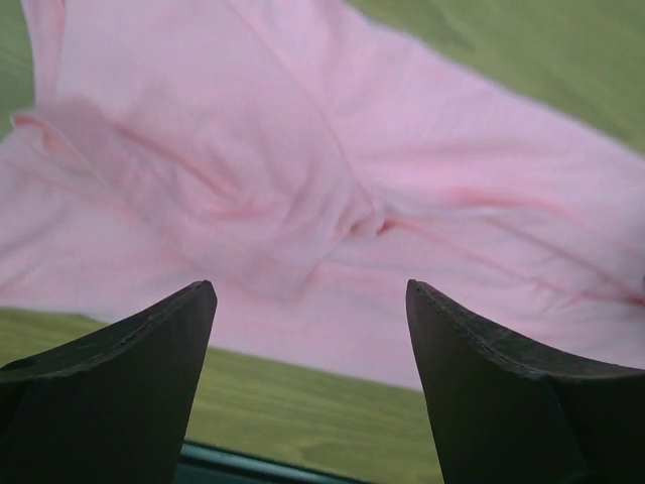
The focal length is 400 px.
Input: How far is the spot at pixel (439, 330) away from the spot at pixel (153, 355)? Give it in millimetres. Roughly is fine.
Output: 75
Input: Could you tell me how far apart the spot at pixel (327, 142) and the spot at pixel (127, 147) really are? Give it in millimetres. Roughly is fine.
Output: 112
Input: Is the spot at pixel (327, 142) nearer than 100 millimetres to the camera or not? Answer yes or no.
Output: No
Input: Which of the two, the spot at pixel (62, 102) or the spot at pixel (358, 326), is further from the camera?
Output: spot at pixel (358, 326)
Input: Depth check: which is nearer the camera, the spot at pixel (439, 330) or the spot at pixel (127, 147)?
Output: spot at pixel (439, 330)
Input: which is nearer, the spot at pixel (486, 30) or the spot at pixel (153, 355)
Output: spot at pixel (153, 355)
